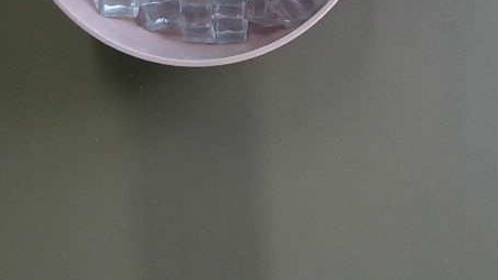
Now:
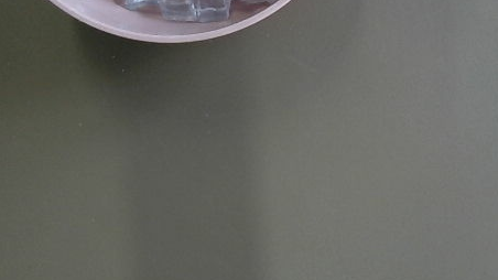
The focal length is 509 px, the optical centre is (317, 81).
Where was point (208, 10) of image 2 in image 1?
[226, 33]
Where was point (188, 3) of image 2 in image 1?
[208, 27]
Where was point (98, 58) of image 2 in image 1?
[116, 76]
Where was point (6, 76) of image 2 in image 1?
[25, 92]
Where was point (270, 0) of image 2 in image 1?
[287, 25]
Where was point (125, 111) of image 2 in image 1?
[141, 128]
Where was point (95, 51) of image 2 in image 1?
[113, 68]
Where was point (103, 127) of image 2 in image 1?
[119, 143]
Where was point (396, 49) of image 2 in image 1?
[406, 71]
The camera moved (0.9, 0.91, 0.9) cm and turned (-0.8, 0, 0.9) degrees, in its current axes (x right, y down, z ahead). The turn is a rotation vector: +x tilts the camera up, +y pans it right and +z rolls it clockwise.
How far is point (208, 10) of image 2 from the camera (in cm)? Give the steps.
Match in image 1: (226, 33)
Lens distortion: small
Corrected for the turn = (226, 33) rotated by (0.8, 0, -0.9) degrees = (225, 27)
Shift in x = 225 − 208 = 17 px
Pixels from centre = 225 − 317 = -92 px
Depth = (focal length × move right − pixels from centre × move ahead) ÷ shift = (509 × 0.9 − (-92) × 0.9) ÷ 17 = (458.1 − (-82.8)) ÷ 17 = 540.9 ÷ 17 = 31.8 cm
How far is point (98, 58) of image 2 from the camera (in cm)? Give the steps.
Match in image 1: (116, 76)
Lens distortion: small
Corrected for the turn = (116, 76) rotated by (0.8, 0, -0.9) degrees = (116, 72)
Shift in x = 116 − 98 = 18 px
Pixels from centre = 116 − 317 = -201 px
Depth = (focal length × move right − pixels from centre × move ahead) ÷ shift = (509 × 0.9 − (-201) × 0.9) ÷ 18 = (458.1 − (-180.9)) ÷ 18 = 639 ÷ 18 = 35.5 cm
